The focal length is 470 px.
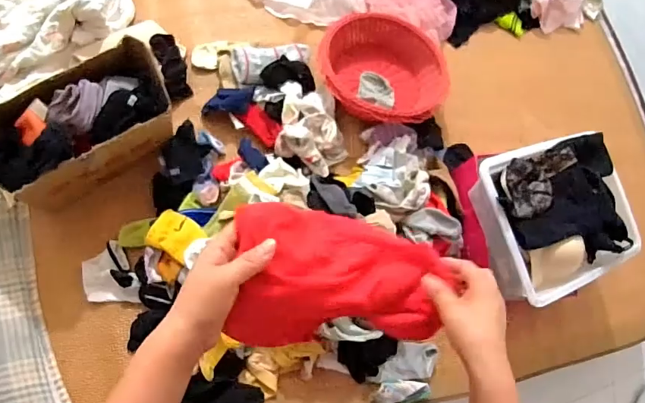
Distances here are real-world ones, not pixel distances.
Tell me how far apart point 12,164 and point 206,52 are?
494 millimetres

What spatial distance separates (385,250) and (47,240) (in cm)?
69.1

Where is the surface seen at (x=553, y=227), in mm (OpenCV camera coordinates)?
(415, 33, 771)

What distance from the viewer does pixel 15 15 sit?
0.819 meters

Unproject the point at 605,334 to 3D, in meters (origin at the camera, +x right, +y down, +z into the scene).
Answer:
(0.693, 0.291, 0.955)

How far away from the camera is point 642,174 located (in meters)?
1.170

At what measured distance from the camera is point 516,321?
0.917m

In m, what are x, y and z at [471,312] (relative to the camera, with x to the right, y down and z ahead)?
(0.147, 0.105, 0.434)

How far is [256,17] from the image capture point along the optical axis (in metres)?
1.046

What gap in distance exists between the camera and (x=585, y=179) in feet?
2.653

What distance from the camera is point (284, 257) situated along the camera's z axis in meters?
0.437

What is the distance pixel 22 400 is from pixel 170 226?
43.3 cm

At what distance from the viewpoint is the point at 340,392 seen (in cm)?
83.0

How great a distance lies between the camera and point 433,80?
1.018 metres

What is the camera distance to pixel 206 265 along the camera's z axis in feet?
1.310
